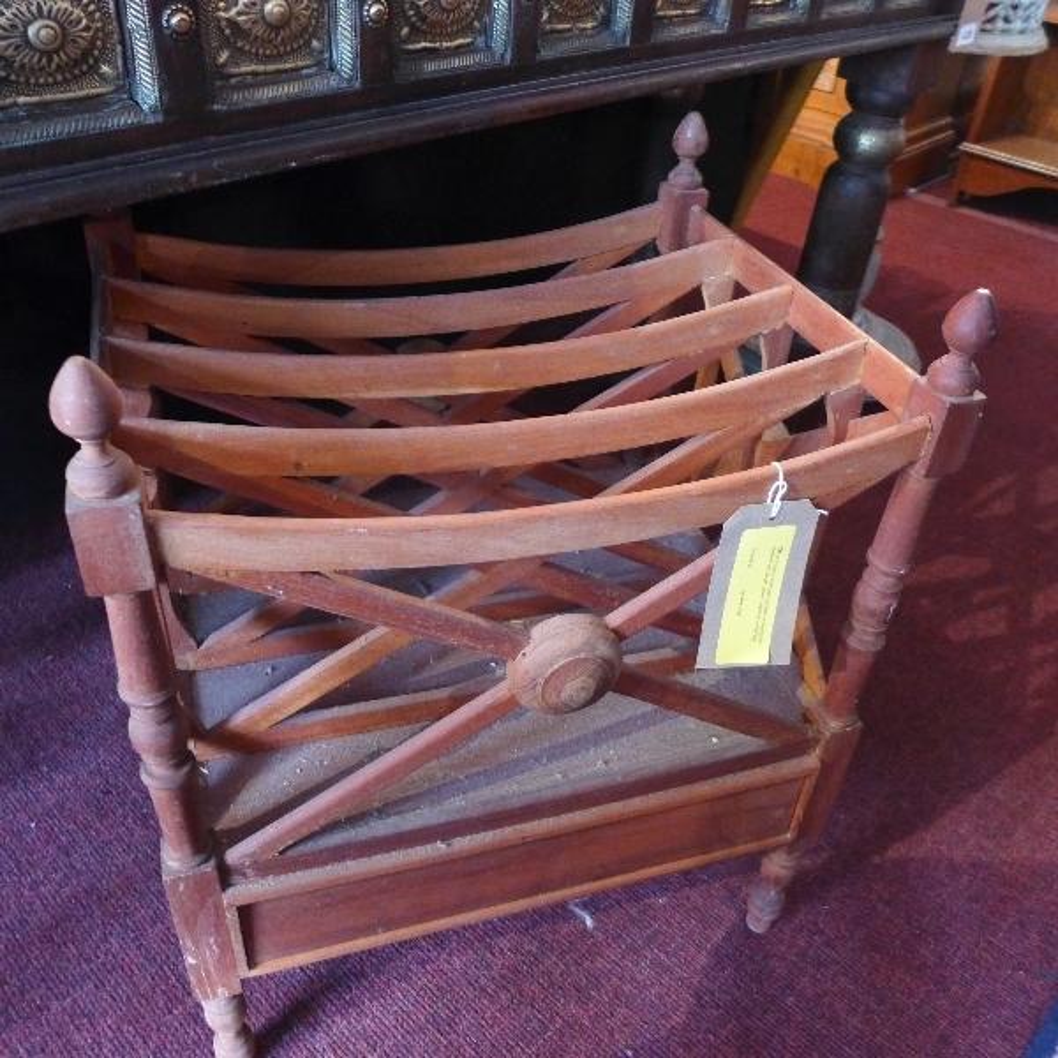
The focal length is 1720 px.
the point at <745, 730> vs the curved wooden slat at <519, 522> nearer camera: The curved wooden slat at <519, 522>.
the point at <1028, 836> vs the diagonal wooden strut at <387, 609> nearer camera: The diagonal wooden strut at <387, 609>.
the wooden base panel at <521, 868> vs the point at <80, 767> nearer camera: The wooden base panel at <521, 868>.
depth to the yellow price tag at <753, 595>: 40 inches.
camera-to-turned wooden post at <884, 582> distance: 43 inches.
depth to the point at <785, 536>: 39 inches.
